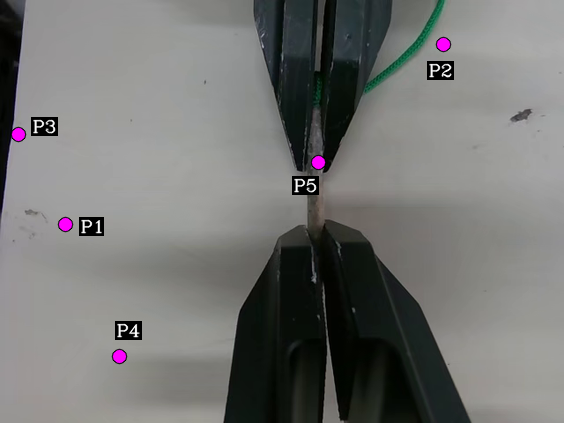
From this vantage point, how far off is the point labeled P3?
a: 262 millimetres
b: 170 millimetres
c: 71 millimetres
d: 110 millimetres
d
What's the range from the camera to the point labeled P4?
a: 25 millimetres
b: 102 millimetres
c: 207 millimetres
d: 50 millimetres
b
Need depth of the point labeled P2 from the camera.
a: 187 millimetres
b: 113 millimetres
b
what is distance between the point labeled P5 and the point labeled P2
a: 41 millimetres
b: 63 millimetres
b
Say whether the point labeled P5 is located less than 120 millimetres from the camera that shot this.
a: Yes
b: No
a
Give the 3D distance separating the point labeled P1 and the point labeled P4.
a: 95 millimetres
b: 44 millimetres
b
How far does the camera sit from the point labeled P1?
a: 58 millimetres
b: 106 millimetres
b
